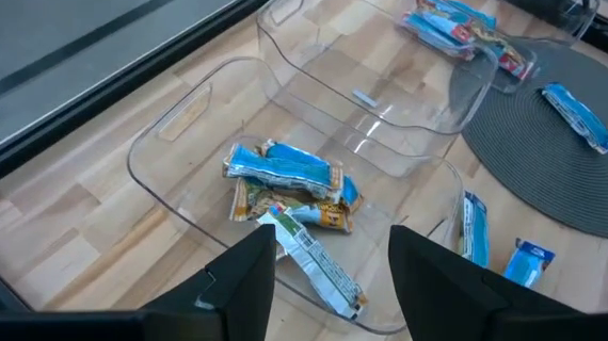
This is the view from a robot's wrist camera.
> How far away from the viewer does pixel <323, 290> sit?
30.6 centimetres
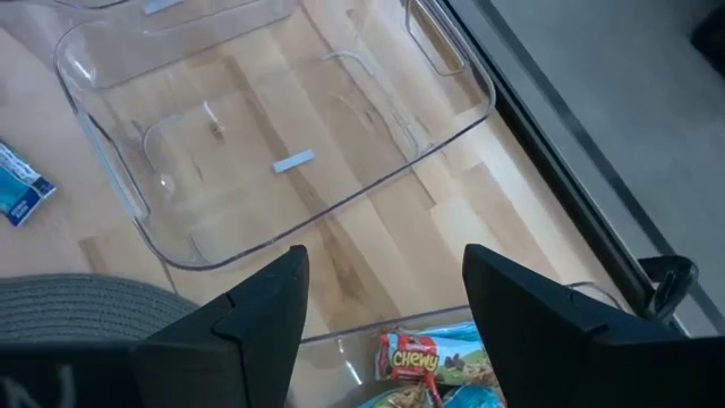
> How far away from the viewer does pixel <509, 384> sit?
8.3 centimetres
